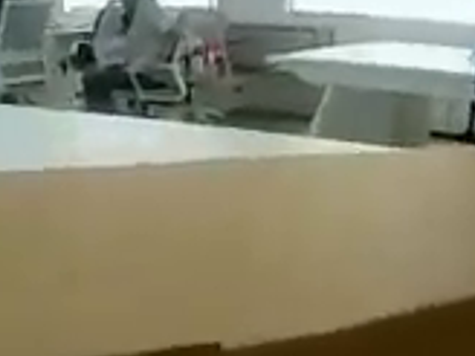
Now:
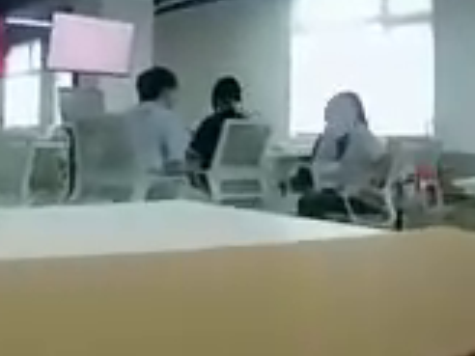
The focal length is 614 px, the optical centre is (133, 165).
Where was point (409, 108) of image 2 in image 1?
out of view
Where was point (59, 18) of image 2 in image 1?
out of view
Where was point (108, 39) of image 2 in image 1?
out of view
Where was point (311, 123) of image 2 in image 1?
out of view
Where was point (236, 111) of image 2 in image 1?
out of view
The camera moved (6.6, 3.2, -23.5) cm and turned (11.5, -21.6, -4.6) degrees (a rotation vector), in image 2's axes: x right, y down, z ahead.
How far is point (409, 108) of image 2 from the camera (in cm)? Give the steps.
Same point in image 1: out of view, so can't triangulate
Depth ≈ 491.5 cm
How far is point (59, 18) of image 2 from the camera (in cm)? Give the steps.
Same point in image 1: out of view, so can't triangulate
Depth ≈ 366.6 cm
